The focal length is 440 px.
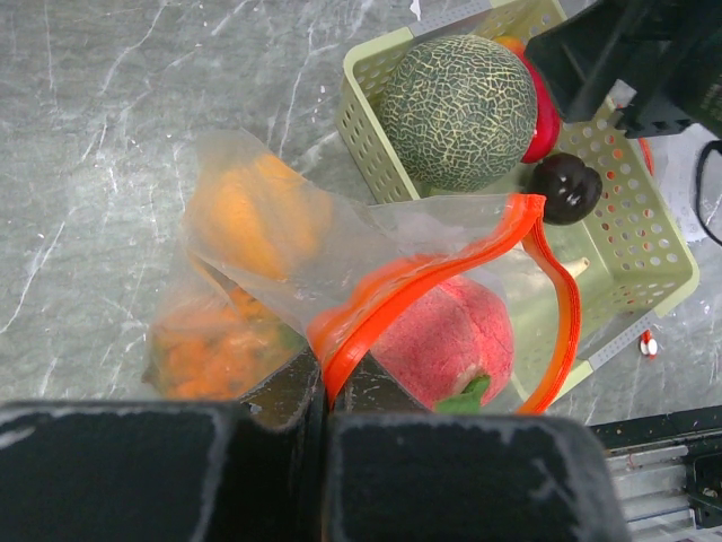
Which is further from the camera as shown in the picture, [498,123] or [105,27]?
[105,27]

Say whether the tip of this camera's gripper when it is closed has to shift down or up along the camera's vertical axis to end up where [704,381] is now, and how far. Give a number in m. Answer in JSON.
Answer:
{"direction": "down", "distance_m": 0.097}

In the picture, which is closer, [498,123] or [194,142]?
[498,123]

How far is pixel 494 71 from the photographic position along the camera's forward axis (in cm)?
29.8

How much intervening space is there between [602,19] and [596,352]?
8.92 inches

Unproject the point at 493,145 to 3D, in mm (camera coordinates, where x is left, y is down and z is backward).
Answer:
(-90, -86, -295)

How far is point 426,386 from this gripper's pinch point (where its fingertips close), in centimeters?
3.9

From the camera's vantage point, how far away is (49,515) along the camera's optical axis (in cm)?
2.8

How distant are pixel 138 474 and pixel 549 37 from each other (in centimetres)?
32.1

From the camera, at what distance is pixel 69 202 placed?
327 millimetres

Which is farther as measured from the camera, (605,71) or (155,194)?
(155,194)

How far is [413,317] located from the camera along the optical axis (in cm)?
17.5

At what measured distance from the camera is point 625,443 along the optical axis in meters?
0.44

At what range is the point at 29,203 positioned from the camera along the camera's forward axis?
0.32 meters

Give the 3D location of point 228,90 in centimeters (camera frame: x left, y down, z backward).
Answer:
(11.1, -15.4, -36.9)

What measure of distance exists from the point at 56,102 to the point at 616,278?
51.4cm

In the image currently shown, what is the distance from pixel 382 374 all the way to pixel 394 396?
0.01 meters

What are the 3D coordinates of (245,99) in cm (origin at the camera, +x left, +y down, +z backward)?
(9.7, -14.7, -37.2)

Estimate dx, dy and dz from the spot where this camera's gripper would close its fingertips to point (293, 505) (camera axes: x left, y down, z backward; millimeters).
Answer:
(10, 12, 91)

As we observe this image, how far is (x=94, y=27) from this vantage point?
1.135 ft

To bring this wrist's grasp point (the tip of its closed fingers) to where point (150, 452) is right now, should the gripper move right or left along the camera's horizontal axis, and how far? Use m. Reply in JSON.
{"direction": "left", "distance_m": 0.016}

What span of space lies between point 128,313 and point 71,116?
0.514 ft

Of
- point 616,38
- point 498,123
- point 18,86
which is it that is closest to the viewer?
point 616,38

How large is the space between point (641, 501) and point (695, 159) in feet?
1.15

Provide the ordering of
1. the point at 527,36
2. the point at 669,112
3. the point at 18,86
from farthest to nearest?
the point at 527,36 > the point at 18,86 > the point at 669,112

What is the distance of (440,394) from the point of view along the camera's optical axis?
6.69 inches

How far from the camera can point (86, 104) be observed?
1.109 ft
